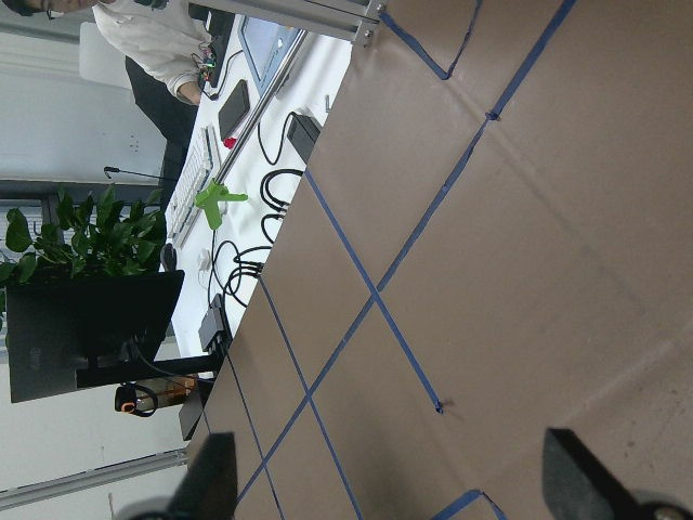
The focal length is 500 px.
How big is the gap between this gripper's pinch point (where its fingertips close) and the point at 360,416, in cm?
51.6

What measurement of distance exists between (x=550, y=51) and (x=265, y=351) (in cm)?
65.9

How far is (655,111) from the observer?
344 millimetres

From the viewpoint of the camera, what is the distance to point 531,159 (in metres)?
0.427

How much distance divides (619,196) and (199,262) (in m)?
1.165

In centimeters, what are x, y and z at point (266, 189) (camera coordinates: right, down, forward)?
(-13.8, -11.9, 84.7)

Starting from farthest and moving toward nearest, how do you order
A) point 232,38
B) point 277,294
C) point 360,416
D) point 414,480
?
point 232,38 → point 277,294 → point 360,416 → point 414,480

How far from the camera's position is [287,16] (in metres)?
0.524

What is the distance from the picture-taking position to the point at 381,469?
2.033 feet

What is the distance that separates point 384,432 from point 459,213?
288 millimetres

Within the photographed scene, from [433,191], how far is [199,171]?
2.923ft

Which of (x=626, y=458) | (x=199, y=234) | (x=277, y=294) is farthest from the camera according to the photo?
(x=199, y=234)

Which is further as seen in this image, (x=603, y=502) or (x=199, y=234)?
(x=199, y=234)

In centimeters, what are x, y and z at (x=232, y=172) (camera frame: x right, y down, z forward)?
(-27.5, -20.6, 118.7)

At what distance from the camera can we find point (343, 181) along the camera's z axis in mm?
662

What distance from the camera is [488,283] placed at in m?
0.469

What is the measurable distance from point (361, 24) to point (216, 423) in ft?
2.941

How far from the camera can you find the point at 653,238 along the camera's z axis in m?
0.349

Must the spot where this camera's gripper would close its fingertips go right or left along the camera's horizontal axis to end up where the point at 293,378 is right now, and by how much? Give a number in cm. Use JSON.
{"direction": "left", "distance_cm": 9.9}

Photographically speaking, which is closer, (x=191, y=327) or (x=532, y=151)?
(x=532, y=151)

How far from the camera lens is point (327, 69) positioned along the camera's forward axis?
2.673 ft

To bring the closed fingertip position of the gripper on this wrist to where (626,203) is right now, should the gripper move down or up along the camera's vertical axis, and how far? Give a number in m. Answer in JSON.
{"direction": "up", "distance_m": 0.099}

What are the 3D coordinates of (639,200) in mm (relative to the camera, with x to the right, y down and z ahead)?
(206, -42, 356)

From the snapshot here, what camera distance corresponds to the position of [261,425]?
0.914m

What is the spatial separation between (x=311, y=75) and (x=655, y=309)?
0.675 meters

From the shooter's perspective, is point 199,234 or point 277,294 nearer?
point 277,294

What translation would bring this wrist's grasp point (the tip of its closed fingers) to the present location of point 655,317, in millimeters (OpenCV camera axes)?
(202, -17, 189)
